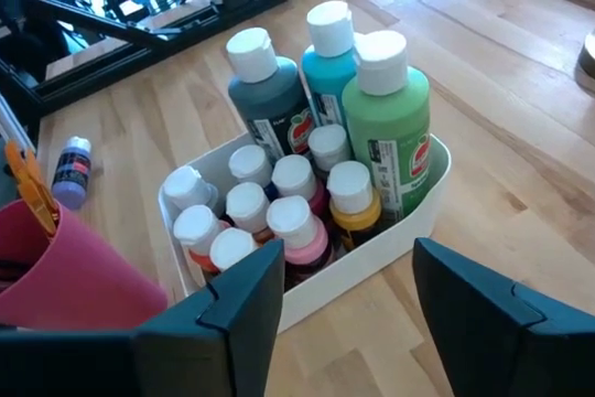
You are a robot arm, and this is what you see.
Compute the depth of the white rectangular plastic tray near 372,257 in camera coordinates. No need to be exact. 10 in
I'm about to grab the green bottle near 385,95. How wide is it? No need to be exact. 2 in
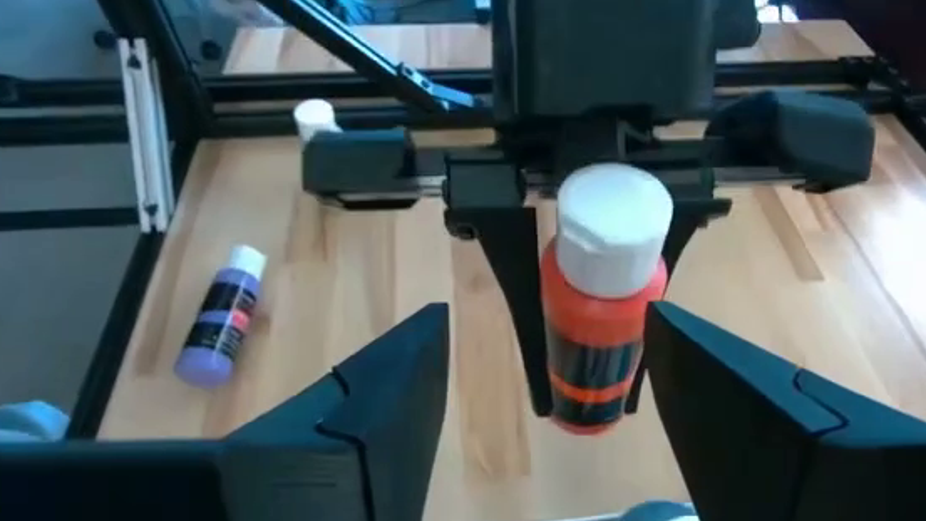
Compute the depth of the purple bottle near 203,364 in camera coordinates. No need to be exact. 14 in
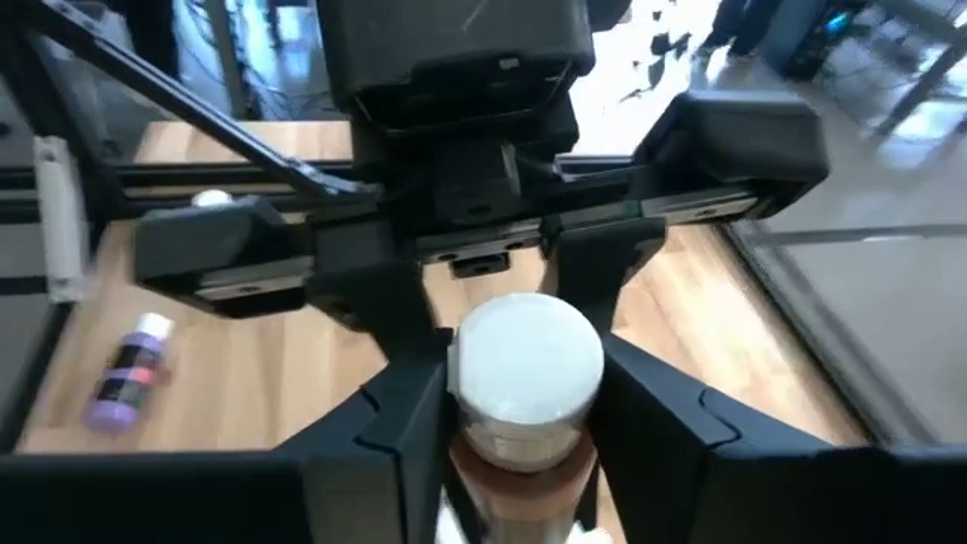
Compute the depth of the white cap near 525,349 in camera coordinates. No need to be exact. 3 in
